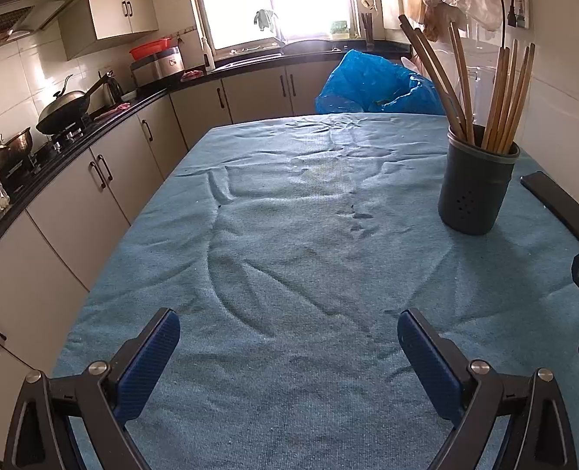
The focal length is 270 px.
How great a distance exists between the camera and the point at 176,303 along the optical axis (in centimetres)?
23.2

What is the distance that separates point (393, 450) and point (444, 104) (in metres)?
0.283

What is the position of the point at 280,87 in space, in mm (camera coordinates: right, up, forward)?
(-50, 827, 1331)

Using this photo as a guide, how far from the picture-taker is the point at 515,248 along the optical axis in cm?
21.7

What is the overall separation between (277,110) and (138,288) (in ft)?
4.637

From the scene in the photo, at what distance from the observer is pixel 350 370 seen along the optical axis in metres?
0.170

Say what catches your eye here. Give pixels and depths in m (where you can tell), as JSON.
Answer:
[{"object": "blue plastic bag", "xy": [374, 89], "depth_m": 0.732}, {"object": "black phone", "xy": [561, 209]}, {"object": "wooden chopsticks", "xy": [504, 105]}, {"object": "dark utensil holder", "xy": [476, 191], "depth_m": 0.213}]

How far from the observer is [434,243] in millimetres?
245

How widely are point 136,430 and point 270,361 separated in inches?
4.98

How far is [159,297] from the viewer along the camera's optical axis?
0.784 feet

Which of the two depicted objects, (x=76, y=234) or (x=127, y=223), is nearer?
(x=76, y=234)

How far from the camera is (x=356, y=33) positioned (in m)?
1.483

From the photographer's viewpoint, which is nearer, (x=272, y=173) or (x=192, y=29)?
(x=272, y=173)

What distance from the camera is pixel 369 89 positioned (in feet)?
2.395

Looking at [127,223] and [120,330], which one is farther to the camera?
[127,223]

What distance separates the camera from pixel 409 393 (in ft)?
0.481

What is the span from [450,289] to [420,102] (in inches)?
21.93

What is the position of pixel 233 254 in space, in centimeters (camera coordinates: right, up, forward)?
(-5.8, -2.0, 27.2)
